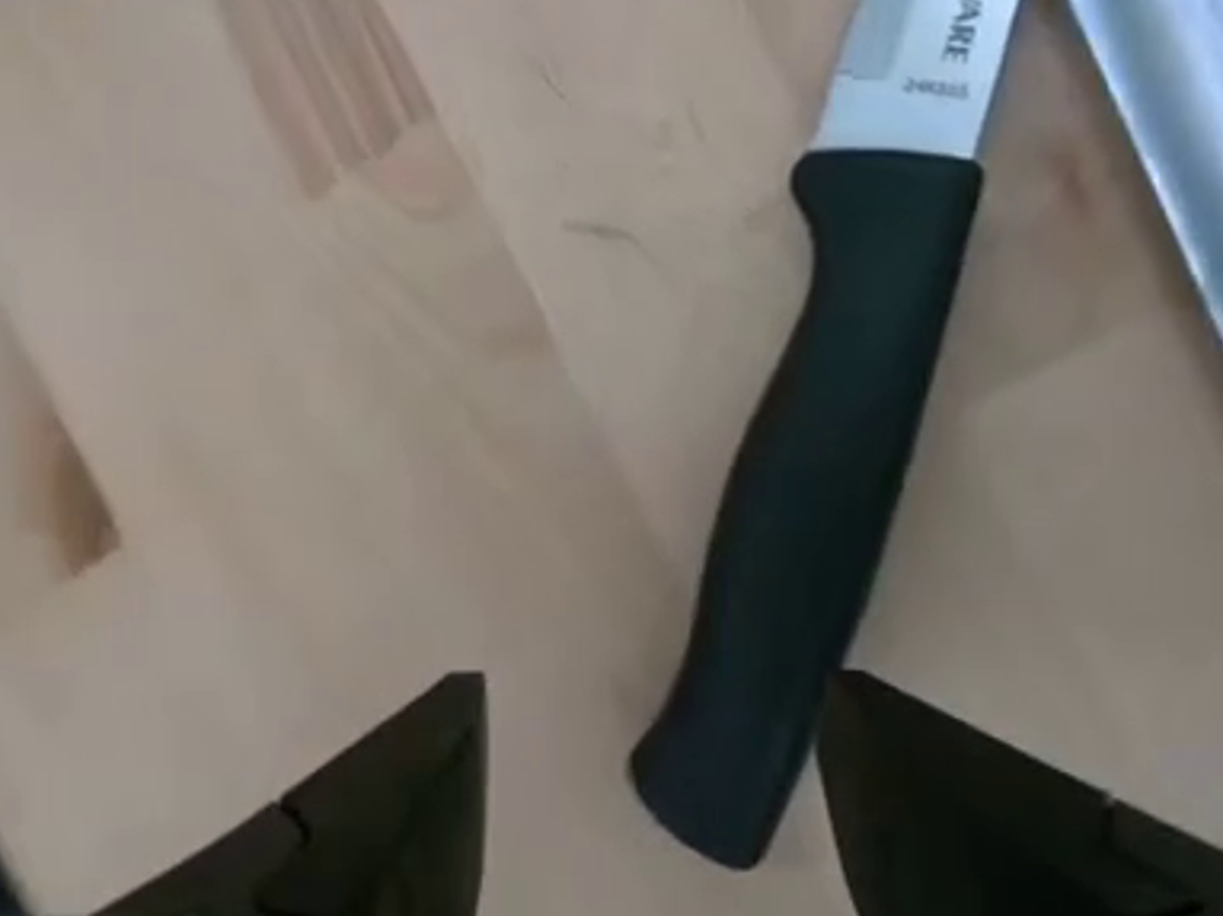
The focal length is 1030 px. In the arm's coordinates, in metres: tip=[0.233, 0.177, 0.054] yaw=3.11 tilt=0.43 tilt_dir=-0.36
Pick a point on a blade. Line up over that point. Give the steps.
Blade: pixel (924, 46)
Where the gripper would land: (737, 607)
Error right in the picture ≈ 0.019 m
Error up in the picture ≈ 0.075 m
Picture right, in the arm's axes = (cos(yaw), sin(yaw)) = (cos(3.11), sin(3.11)) = (-1.000, 0.032)
Picture up, in the arm's axes = (-sin(yaw), cos(yaw)) = (-0.032, -1.000)
Move = error right × picture right + error up × picture up = 0.019 × (-1.000, 0.032) + 0.075 × (-0.032, -1.000) = (-0.021, -0.074) m
Target = tip + move = (0.233, 0.177) + (-0.021, -0.074) = (0.212, 0.103) m
Length of the move = √((-0.021)² + (-0.074)²) = 0.077 m
Already lined up (within 0.02 m)? 0.077 ≥ 0.02, so no
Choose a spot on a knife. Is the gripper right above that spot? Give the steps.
Knife: pixel (889, 177)
Where the gripper would land: (737, 607)
Error right in the picture ≈ 0.016 m
Error up in the picture ≈ 0.058 m
Picture right, in the arm's axes = (cos(yaw), sin(yaw)) = (cos(3.11), sin(3.11)) = (-1.000, 0.032)
Picture up, in the arm's axes = (-sin(yaw), cos(yaw)) = (-0.032, -1.000)
Move = error right × picture right + error up × picture up = 0.016 × (-1.000, 0.032) + 0.058 × (-0.032, -1.000) = (-0.018, -0.057) m
Target = tip + move = (0.233, 0.177) + (-0.018, -0.057) = (0.215, 0.120) m
Length of the move = √((-0.018)² + (-0.057)²) = 0.060 m
Lined up (within 0.02 m)? 0.060 ≥ 0.02, so no
